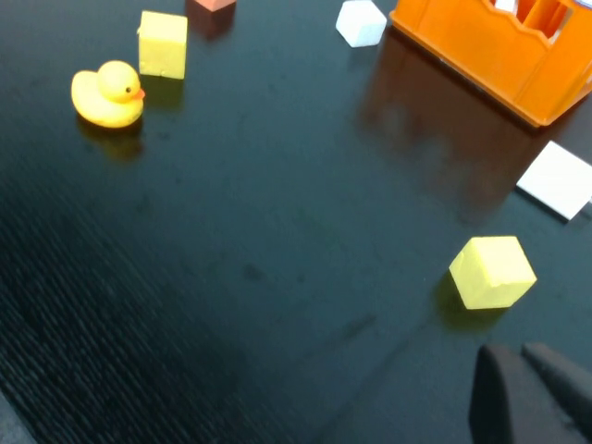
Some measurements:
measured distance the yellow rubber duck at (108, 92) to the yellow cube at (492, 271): 286 millimeters
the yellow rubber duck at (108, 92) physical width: 48 millimeters
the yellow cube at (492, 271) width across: 50 millimeters
